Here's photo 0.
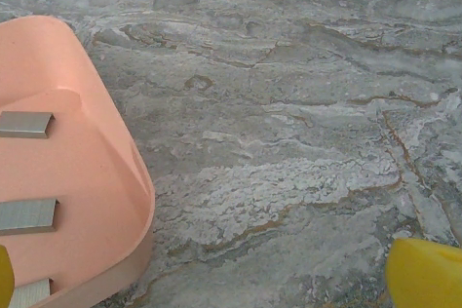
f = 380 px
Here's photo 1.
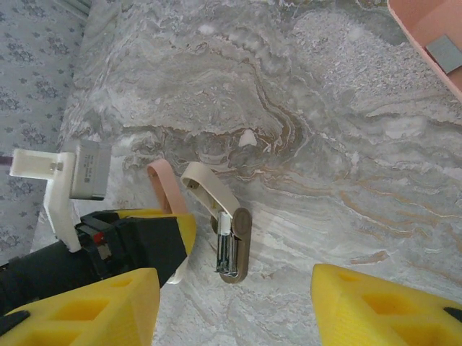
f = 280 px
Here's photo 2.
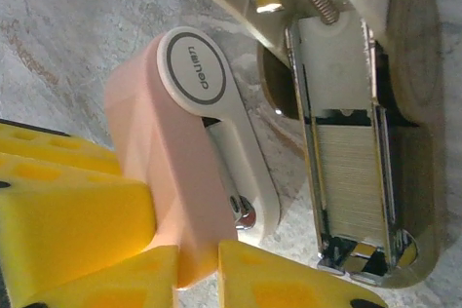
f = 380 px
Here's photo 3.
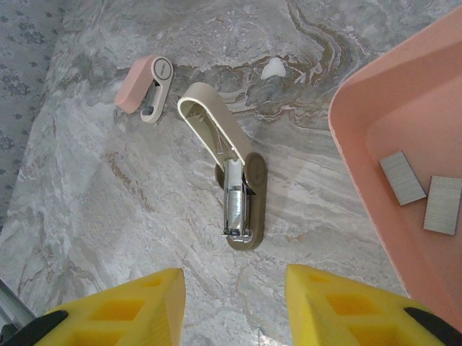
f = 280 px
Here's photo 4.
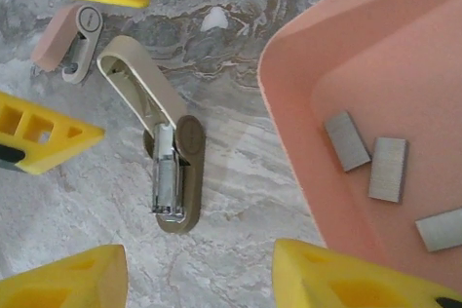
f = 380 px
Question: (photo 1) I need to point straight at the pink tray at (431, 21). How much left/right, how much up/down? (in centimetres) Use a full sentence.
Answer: The alignment correction needed for the pink tray at (431, 21) in the gripper's frame is 13.8 cm to the right and 8.5 cm up.

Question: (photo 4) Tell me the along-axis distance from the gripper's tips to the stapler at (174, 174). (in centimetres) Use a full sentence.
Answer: In the gripper's forward direction, the gap from the tips to the stapler at (174, 174) measures 10.8 cm.

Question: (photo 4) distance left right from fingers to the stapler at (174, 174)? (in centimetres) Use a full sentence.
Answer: Measured left/right from the fingertips, the stapler at (174, 174) sits 1.2 cm to the left.

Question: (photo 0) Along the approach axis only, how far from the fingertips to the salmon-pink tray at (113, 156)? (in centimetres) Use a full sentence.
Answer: Looking down the gripper's axis, the fingertips are behind the salmon-pink tray at (113, 156) by 8.4 cm.

